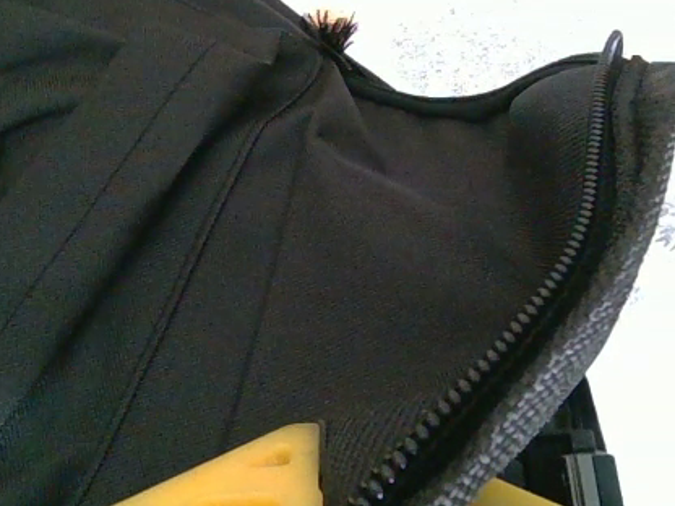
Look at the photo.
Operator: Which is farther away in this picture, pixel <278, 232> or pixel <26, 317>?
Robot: pixel <278, 232>
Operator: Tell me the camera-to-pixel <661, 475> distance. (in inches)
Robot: 16.5
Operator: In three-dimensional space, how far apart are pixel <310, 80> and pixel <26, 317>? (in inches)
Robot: 6.2
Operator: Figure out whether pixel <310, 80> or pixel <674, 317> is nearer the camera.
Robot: pixel <310, 80>
